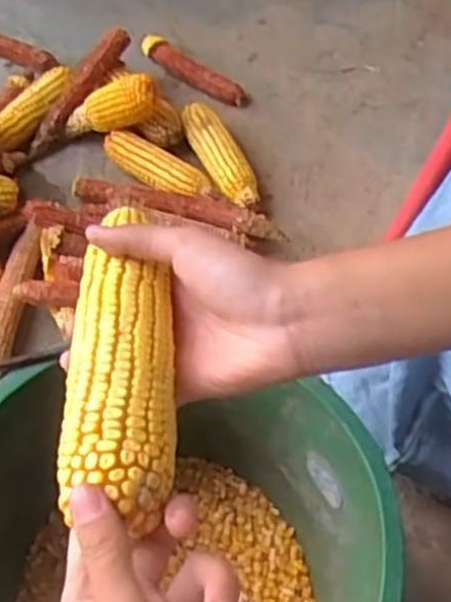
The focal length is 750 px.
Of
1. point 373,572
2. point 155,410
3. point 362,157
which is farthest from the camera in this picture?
point 362,157

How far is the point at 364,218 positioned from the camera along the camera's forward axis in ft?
3.002

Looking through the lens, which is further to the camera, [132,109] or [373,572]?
[132,109]

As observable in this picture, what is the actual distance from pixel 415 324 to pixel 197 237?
0.102 metres

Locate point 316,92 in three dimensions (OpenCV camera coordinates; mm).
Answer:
(122, -279, 1003)

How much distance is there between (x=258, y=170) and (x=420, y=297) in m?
0.634

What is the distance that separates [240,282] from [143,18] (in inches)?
32.99

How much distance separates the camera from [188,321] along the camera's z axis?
36.4 centimetres

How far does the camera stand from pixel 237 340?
0.334 m

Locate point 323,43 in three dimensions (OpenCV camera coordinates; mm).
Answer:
(135, -354, 1025)

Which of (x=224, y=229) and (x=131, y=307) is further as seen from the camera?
(x=224, y=229)

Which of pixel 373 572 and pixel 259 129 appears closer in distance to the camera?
pixel 373 572

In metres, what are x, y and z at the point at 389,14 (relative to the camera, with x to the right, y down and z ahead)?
(0.233, -0.406, 1.060)

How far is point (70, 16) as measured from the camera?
41.32 inches

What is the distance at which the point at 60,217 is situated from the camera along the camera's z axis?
819 mm

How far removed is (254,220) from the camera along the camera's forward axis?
84.0cm

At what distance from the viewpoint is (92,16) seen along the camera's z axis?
1056 millimetres

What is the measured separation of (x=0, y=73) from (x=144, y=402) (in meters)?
0.827

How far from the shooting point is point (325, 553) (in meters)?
0.613

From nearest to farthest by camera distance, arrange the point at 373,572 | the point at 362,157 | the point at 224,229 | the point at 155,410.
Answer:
the point at 155,410 < the point at 373,572 < the point at 224,229 < the point at 362,157

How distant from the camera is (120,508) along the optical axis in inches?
11.50

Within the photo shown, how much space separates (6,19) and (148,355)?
2.814 feet

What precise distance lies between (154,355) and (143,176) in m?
0.601
